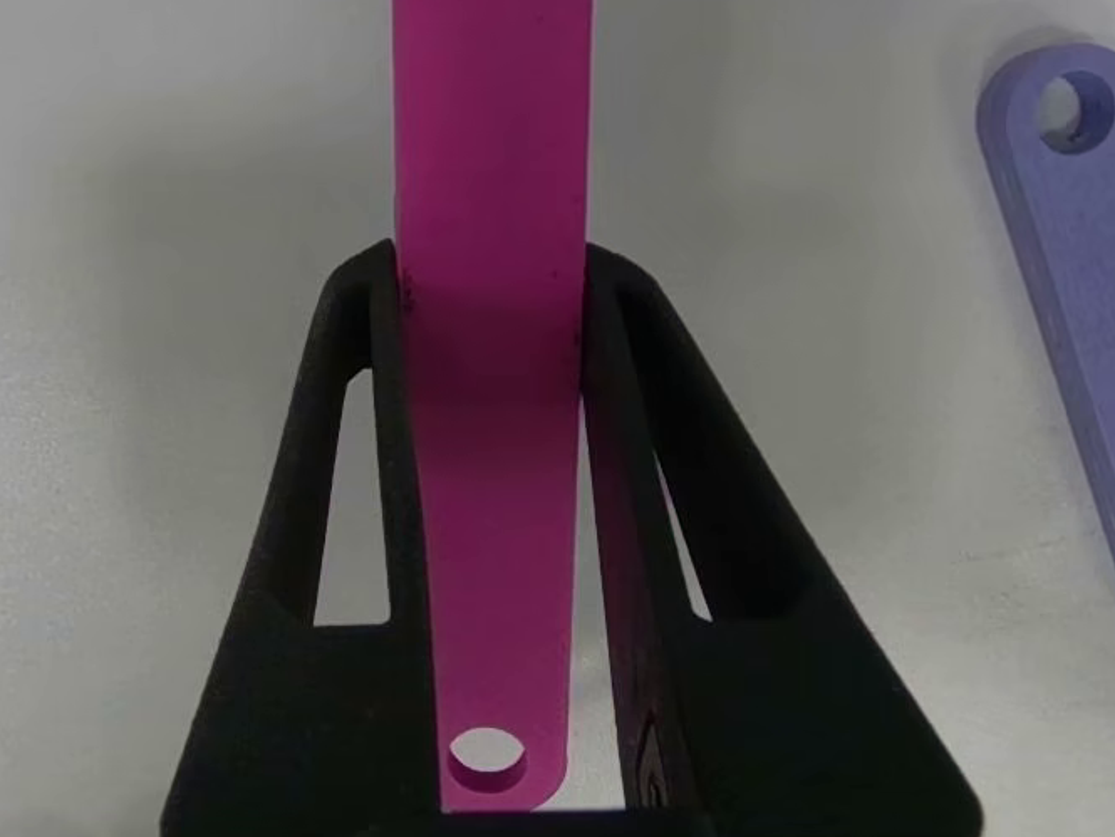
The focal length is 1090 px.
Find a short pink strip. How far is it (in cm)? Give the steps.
Location: (490, 232)
Endpoints: (398, 270), (584, 270)
Size in pixels = 584 - 398 = 186 px
Physical size: about 2.0 cm
Distance from the camera = focal length * physical size / size in pixels = 1090 * 2.0 / 186 = 11.7 cm
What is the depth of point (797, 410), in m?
0.148
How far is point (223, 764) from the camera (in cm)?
7.1
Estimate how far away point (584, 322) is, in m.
0.119
